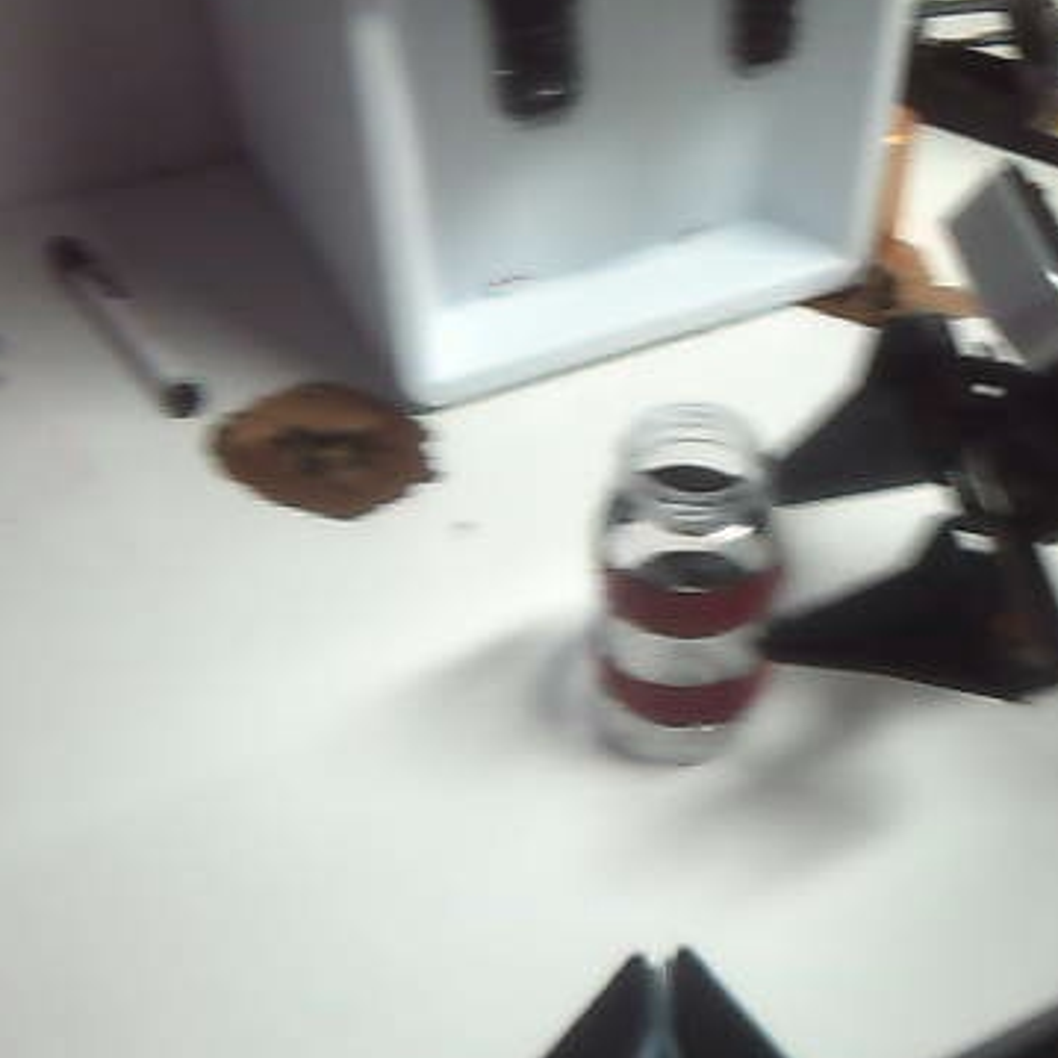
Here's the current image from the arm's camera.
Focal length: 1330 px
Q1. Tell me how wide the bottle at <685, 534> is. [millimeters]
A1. Around 57 millimeters, I'd say.

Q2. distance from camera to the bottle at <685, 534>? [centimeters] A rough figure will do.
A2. Its depth is about 41 centimeters.

